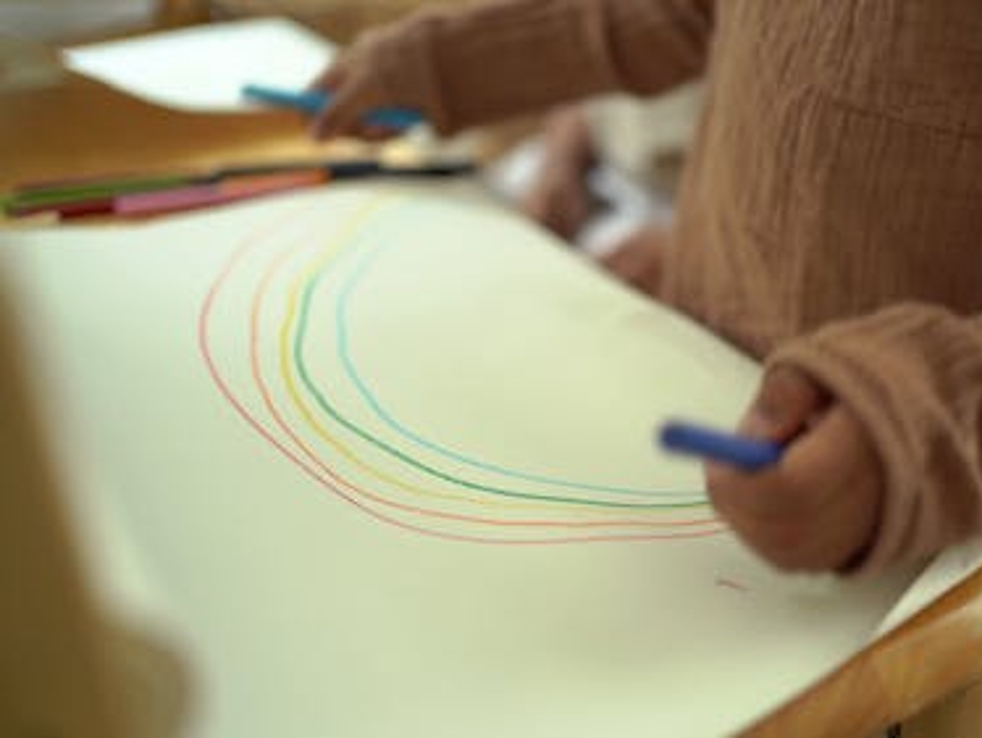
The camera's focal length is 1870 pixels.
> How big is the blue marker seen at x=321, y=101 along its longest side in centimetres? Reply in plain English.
The length of the blue marker seen at x=321, y=101 is about 13 centimetres.
